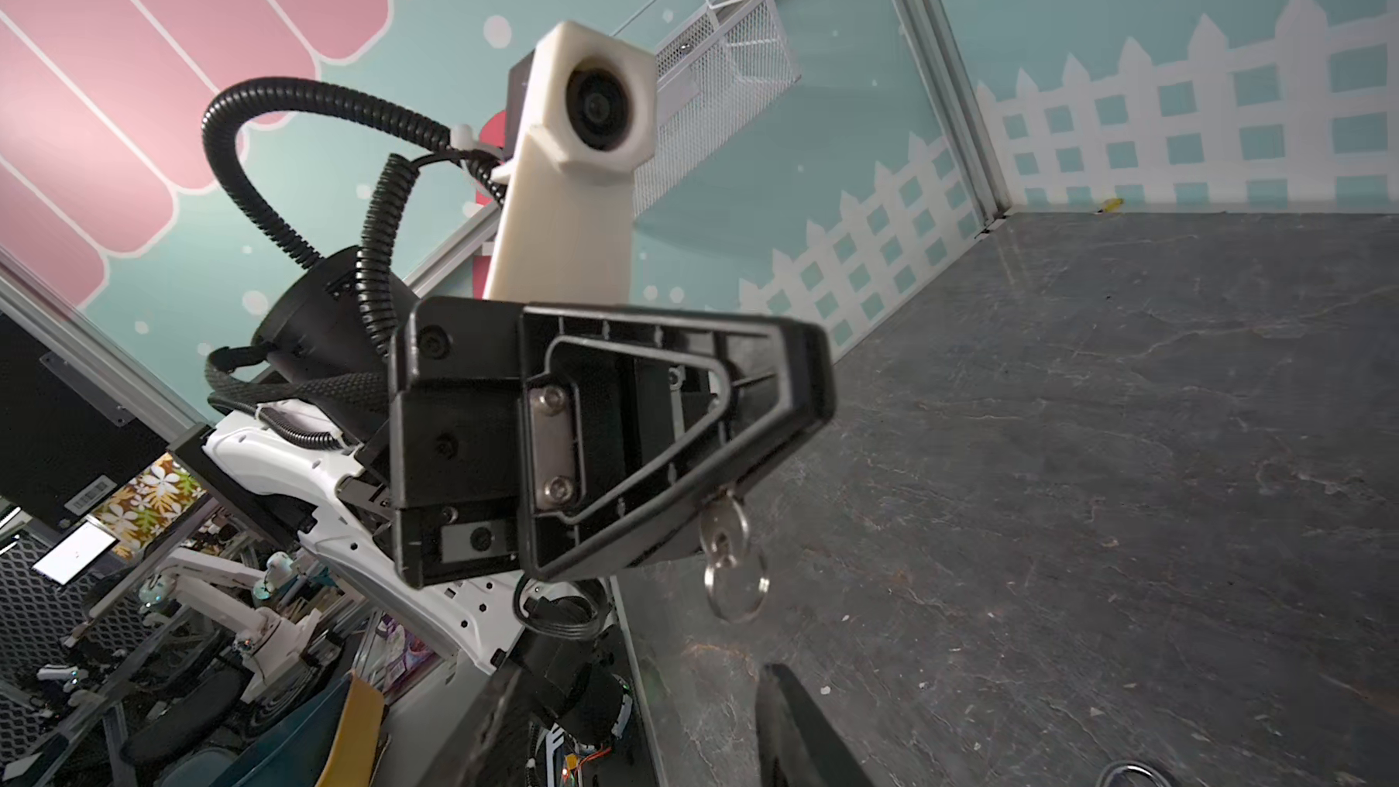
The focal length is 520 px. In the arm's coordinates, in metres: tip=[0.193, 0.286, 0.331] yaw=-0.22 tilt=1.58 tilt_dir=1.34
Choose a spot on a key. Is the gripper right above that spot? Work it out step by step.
Key: pixel (723, 517)
Going straight down, the gripper lands: below the picture
Offset right in the picture ≈ 0.028 m
Offset up in the picture ≈ 0.016 m
Picture right, in the arm's axes = (cos(yaw), sin(yaw)) = (cos(-0.22), sin(-0.22)) = (0.976, -0.218)
Picture up, in the arm's axes = (-sin(yaw), cos(yaw)) = (0.218, 0.976)
Move = offset right × picture right + offset up × picture up = 0.028 × (0.976, -0.218) + 0.016 × (0.218, 0.976) = (0.031, 0.010) m
New position = tip + move = (0.193, 0.286) + (0.031, 0.010) = (0.224, 0.296) m
Length of the move = √(0.031² + 0.010²) = 0.033 m
Lined up (within 0.02 m)? 0.033 ≥ 0.02, so no
